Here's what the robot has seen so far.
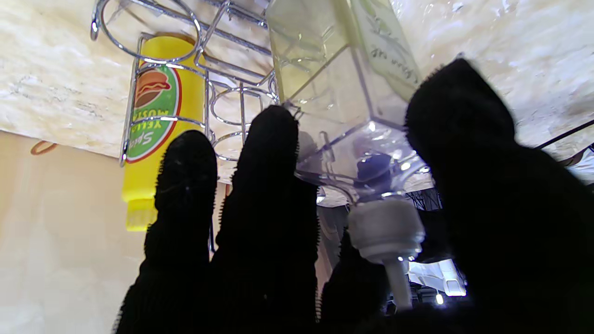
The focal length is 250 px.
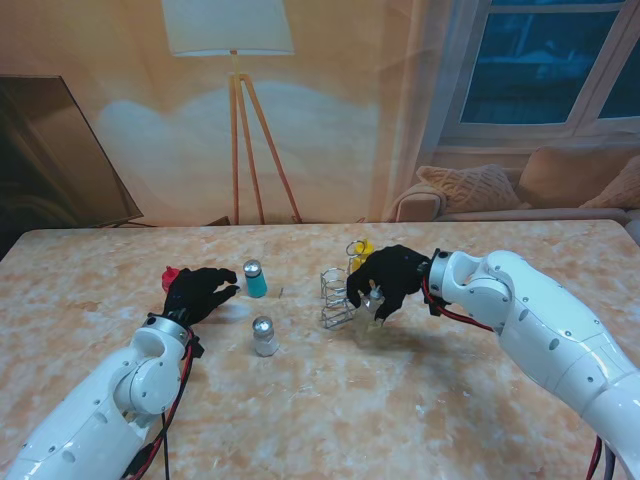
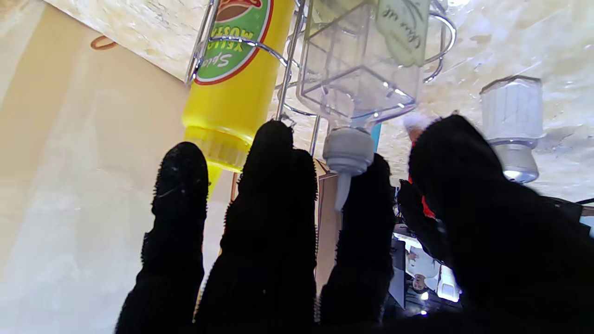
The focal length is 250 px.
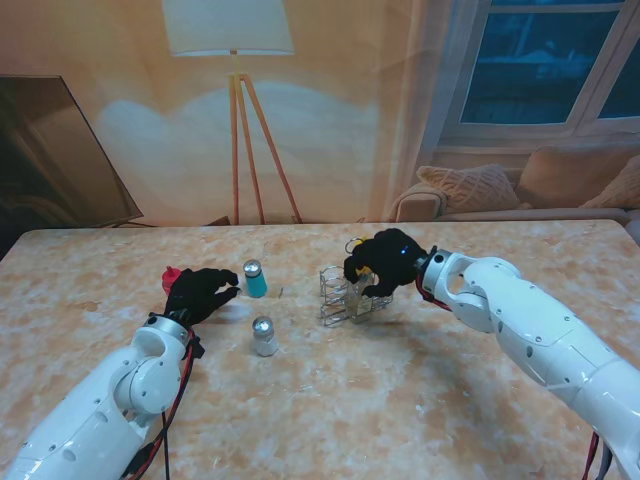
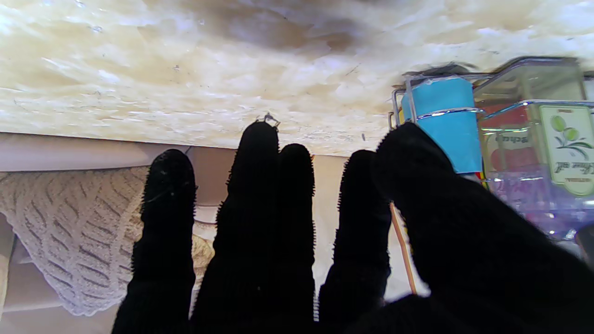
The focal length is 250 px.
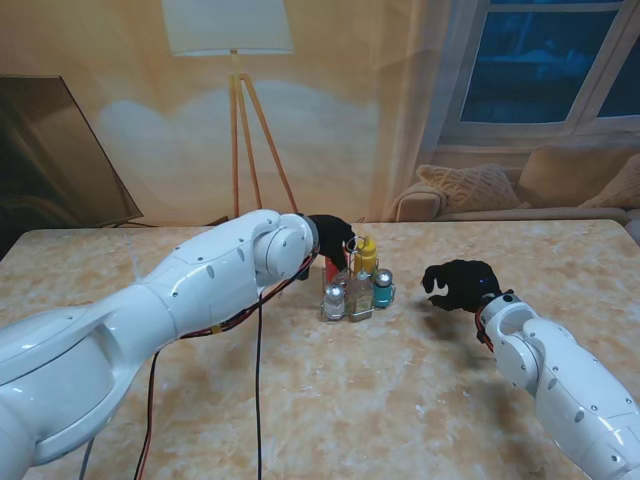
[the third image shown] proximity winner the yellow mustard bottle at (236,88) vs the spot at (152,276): spot at (152,276)
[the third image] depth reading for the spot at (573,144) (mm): 322
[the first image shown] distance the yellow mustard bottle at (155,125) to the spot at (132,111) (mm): 23
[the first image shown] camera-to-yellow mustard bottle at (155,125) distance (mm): 158
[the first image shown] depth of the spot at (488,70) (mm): 264
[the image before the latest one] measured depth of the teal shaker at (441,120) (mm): 165
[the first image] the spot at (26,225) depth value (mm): 263
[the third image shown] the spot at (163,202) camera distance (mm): 90
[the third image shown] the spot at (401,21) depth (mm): 104
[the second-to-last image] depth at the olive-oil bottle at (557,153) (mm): 145
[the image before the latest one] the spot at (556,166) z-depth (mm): 144
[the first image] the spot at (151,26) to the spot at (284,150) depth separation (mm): 85
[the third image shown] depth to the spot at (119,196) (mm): 299
